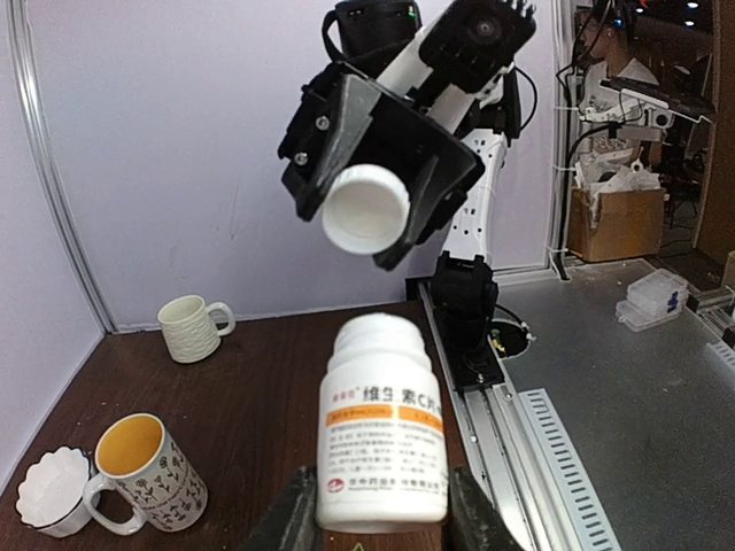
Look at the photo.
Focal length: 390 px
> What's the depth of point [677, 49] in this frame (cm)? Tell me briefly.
From where the picture was taken, point [677, 49] is about 228.5 centimeters away.
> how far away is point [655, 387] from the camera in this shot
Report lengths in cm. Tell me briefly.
From where the picture was taken, point [655, 387] is about 44.0 centimeters away.
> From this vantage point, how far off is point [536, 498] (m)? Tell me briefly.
The distance between the lens and point [536, 498] is 0.345 meters.
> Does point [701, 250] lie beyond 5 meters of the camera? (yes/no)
No.
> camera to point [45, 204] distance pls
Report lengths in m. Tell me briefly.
From the lens, point [45, 204] is about 0.592 meters away.
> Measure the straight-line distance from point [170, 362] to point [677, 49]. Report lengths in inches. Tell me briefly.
The real-world distance between point [170, 362] and point [677, 49] is approximately 162.7 inches.
